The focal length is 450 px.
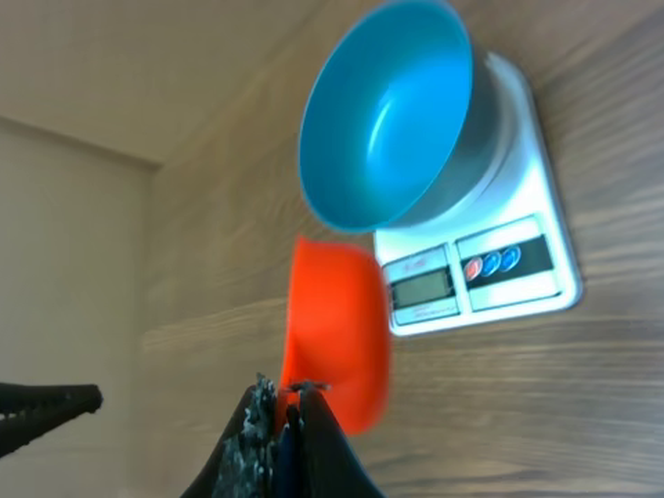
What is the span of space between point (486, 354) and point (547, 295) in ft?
0.222

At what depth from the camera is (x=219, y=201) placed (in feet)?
2.380

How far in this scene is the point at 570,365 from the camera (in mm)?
298

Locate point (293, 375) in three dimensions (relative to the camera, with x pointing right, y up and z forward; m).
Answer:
(-0.010, -0.033, 0.116)

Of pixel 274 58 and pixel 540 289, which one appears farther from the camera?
pixel 274 58

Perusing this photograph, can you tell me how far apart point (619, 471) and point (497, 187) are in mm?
187

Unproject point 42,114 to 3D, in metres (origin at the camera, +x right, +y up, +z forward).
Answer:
(-0.531, 0.248, 0.779)

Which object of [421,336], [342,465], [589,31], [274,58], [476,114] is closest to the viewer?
[342,465]

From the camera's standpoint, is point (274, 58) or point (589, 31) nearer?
point (589, 31)

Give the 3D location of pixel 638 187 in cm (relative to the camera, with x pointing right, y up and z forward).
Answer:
(18.5, 3.7, 28.6)

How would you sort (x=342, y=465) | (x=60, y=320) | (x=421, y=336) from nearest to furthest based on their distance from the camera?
(x=342, y=465), (x=421, y=336), (x=60, y=320)

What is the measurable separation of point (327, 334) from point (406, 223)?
0.201 meters

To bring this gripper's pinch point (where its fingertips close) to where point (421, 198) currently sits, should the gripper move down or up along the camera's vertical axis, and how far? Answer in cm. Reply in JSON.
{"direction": "up", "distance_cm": 6.5}

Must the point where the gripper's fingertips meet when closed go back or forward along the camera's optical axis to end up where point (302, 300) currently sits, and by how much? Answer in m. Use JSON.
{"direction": "forward", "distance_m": 0.030}

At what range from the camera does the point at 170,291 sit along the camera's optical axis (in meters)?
0.828

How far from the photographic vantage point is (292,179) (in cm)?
57.3

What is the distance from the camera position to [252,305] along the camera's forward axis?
0.599 meters

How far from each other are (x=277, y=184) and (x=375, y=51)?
10.63 inches

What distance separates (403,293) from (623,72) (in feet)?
0.704

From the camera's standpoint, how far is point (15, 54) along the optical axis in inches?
24.94

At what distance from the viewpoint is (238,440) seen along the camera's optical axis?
68 mm

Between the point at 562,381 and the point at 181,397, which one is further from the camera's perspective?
the point at 181,397

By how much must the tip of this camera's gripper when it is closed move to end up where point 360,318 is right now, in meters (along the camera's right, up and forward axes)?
(0.015, 0.015, 0.031)

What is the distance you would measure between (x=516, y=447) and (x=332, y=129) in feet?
0.923

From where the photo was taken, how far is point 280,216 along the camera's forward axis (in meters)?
0.582

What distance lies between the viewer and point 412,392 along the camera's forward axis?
1.263 feet

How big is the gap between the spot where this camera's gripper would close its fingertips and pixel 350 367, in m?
0.029
